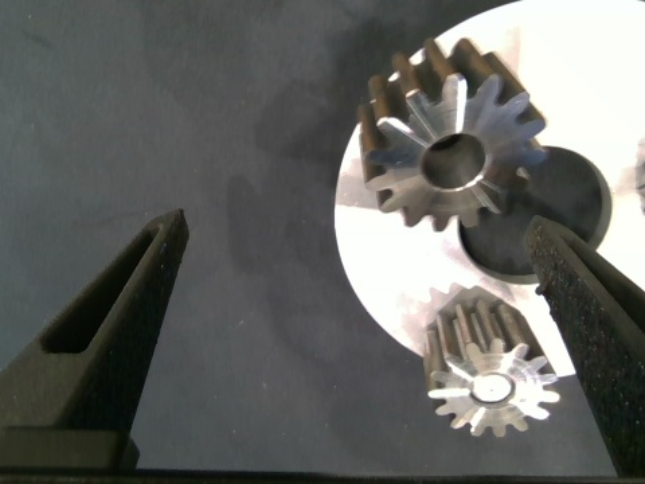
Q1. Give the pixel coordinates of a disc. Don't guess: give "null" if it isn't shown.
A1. [380, 291]

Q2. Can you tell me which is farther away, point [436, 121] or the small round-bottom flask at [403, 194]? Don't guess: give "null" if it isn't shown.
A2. null

